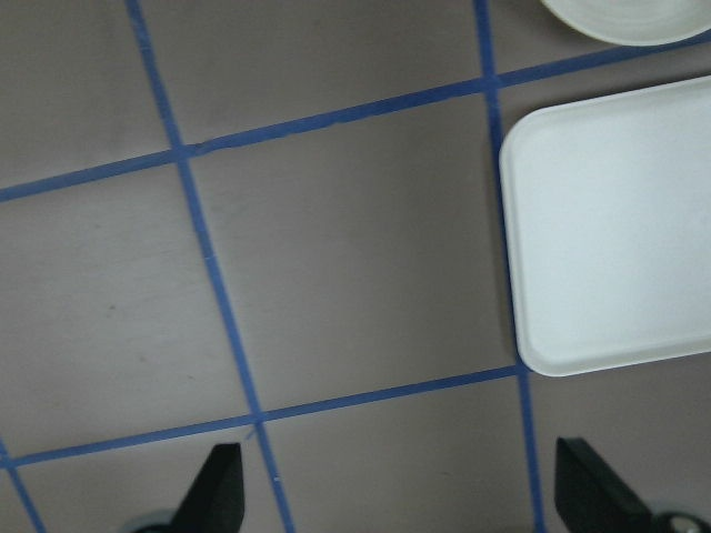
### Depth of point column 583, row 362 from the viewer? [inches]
About 17.5 inches from the camera.

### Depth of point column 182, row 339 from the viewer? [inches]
About 17.6 inches from the camera.

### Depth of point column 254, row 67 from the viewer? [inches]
About 14.8 inches from the camera.

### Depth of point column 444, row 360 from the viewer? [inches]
About 17.7 inches from the camera.

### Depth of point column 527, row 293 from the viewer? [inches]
About 16.9 inches from the camera.

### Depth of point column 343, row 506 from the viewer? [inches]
About 19.7 inches from the camera.

